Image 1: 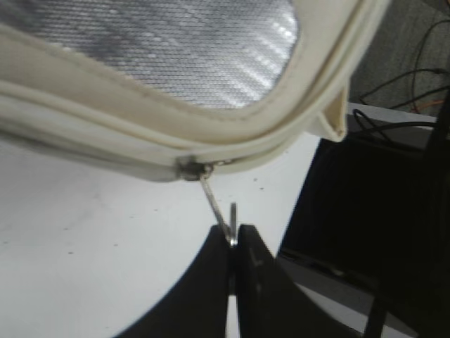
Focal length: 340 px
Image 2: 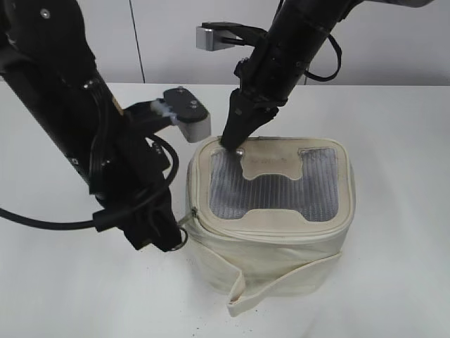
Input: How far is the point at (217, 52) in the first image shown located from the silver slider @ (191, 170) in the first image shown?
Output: 3.7 centimeters
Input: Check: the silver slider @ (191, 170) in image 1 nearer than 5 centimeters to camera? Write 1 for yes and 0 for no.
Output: 0
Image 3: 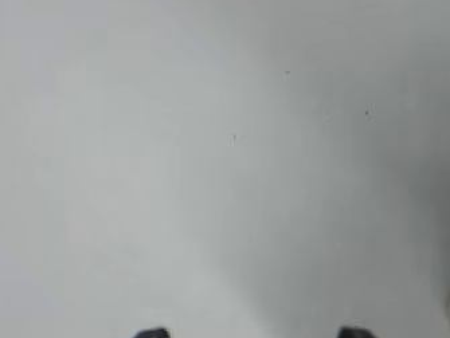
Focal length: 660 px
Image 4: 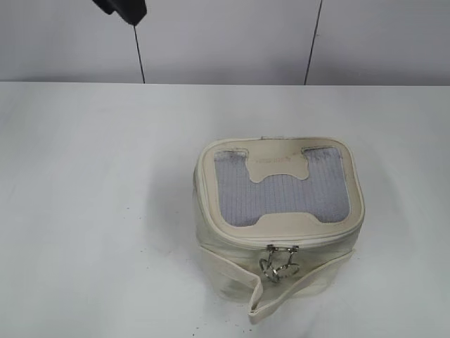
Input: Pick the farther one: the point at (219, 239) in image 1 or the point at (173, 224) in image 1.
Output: the point at (173, 224) in image 1
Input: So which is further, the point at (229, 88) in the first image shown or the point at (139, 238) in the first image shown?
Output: the point at (139, 238) in the first image shown
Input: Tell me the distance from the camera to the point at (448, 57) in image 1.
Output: 129.2 centimeters
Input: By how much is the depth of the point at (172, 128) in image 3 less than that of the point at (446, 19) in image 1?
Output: 83.9 centimeters
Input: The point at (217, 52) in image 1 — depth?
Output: 10.6 centimeters
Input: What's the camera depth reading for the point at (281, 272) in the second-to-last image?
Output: 41.0 centimeters
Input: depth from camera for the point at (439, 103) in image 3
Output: 41.5 centimeters
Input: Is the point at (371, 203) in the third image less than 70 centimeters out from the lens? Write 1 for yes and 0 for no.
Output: 1
